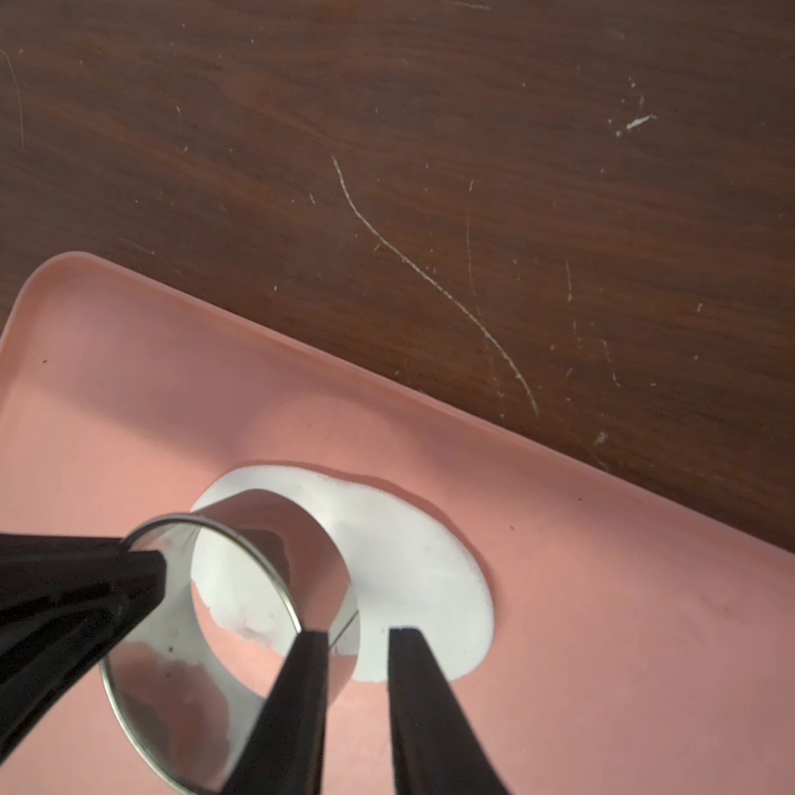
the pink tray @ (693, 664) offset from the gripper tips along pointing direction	0.041m
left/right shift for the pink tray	0.126m right
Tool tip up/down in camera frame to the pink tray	down
